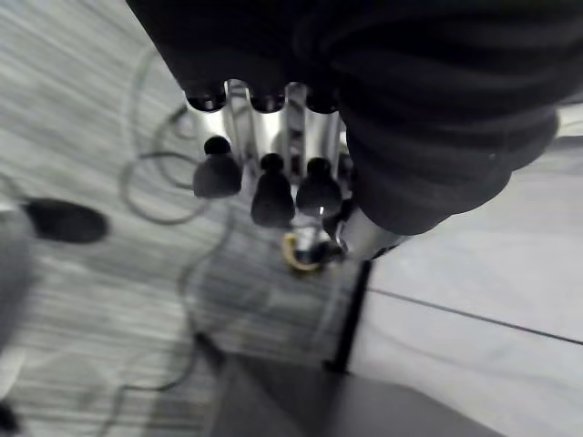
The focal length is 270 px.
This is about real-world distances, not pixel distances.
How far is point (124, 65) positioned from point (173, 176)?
9.22 inches

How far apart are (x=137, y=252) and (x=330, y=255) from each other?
1.554 ft

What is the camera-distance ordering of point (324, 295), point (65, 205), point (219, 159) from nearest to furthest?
point (219, 159) < point (65, 205) < point (324, 295)

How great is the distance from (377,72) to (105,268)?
24.48 inches

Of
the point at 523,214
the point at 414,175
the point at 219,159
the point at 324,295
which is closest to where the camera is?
the point at 414,175

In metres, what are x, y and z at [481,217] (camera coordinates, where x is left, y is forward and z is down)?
(-0.438, 0.653, -0.024)

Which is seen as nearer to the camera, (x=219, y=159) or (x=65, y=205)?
(x=219, y=159)

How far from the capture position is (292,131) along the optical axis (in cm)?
9.7

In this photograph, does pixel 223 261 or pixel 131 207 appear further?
pixel 223 261

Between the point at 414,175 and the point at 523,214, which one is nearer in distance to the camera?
the point at 414,175

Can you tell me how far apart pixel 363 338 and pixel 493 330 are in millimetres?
331

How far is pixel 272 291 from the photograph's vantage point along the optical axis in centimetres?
72.2

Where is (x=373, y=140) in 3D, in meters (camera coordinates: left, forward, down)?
(-0.018, 0.064, -0.020)

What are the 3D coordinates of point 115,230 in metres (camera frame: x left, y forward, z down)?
(0.360, 0.534, 0.007)

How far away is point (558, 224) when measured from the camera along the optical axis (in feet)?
1.750

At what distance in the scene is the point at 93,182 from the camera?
0.518m

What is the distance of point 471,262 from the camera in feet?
2.070

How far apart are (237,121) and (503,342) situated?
0.663 meters

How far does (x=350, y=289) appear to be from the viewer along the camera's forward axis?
869 millimetres

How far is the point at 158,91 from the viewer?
1.898 feet

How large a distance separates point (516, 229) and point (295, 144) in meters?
0.678

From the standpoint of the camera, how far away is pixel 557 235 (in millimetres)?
530

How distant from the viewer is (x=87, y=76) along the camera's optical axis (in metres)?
0.515
